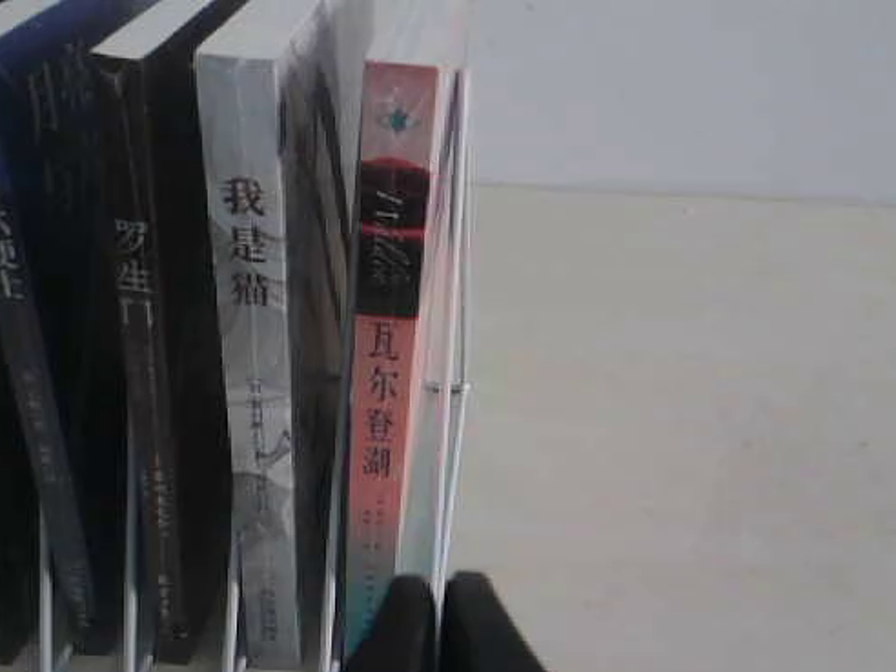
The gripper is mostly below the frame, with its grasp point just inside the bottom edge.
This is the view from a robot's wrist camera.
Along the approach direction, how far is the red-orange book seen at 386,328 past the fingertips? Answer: 10.9 cm.
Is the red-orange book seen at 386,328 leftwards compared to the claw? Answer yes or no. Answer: Yes.
